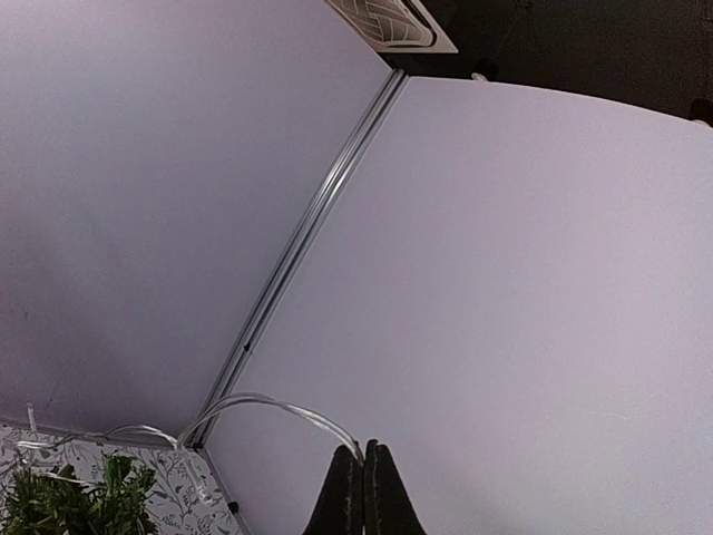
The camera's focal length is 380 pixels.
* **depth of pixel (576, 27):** 2127 mm
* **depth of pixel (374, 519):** 63 mm
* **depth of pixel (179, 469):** 640 mm
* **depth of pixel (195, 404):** 754 mm
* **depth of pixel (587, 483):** 319 mm
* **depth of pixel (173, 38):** 470 mm
